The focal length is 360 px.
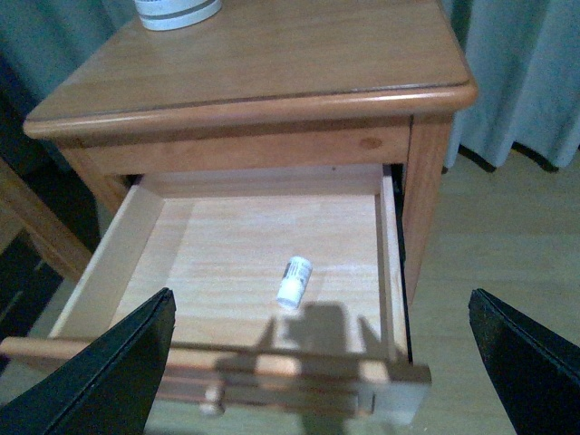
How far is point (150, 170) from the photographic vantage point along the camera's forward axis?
1.469 feet

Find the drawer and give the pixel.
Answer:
[226, 353]

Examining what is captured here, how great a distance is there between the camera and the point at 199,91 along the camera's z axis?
37.5cm

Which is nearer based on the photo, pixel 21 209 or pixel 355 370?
pixel 355 370

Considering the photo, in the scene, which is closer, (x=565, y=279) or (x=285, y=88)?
(x=285, y=88)

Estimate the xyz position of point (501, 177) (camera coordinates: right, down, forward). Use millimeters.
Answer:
(534, -113, 906)

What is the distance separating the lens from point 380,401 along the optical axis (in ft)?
0.971

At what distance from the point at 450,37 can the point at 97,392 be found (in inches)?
16.89

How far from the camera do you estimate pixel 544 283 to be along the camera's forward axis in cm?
71.0

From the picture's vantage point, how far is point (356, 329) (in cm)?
39.6

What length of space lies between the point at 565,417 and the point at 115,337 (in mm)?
94

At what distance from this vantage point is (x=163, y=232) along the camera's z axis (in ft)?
1.750

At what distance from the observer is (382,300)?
41.2cm

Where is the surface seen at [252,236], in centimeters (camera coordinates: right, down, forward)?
(-5.3, 2.0, 50.4)

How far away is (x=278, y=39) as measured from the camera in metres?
0.437

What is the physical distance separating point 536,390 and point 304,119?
0.302 meters

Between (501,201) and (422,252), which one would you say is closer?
(422,252)

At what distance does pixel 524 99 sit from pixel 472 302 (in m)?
0.849

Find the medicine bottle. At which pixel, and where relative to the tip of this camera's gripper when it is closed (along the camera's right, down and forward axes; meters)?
[293, 281], offset (-0.004, 0.048, 0.328)
